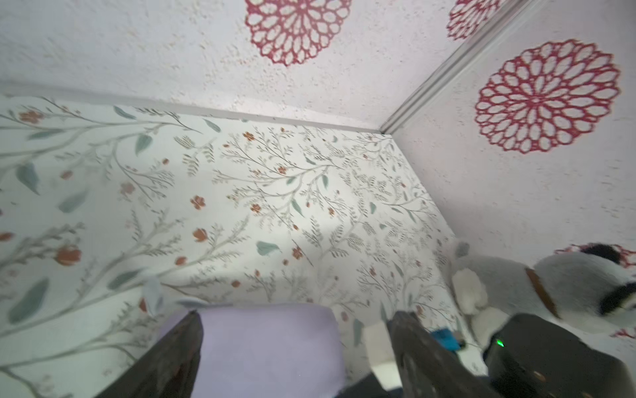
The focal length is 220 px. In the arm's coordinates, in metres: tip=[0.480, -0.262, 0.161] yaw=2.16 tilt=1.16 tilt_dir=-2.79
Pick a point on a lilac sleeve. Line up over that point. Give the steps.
Lilac sleeve: at (269, 347)
Going straight down, the gripper lands at: (227, 346)
Offset right in the picture ≈ 0.037 m
Offset up in the picture ≈ 0.000 m
Picture right, in the arm's axes = (cos(yaw), sin(yaw)) = (cos(2.16), sin(2.16)) = (-0.556, 0.831)
Picture up, in the arm's axes = (-sin(yaw), cos(yaw)) = (-0.831, -0.556)
Move = offset right × picture right + offset up × picture up = 0.037 × (-0.556, 0.831) + 0.000 × (-0.831, -0.556) = (-0.021, 0.031) m
New position = tip + move = (0.480, -0.262) + (-0.021, 0.031) = (0.459, -0.231) m
Length of the move = √((-0.021)² + 0.031²) = 0.037 m
Lined up before moving (within 0.02 m)? 0.037 ≥ 0.02, so no
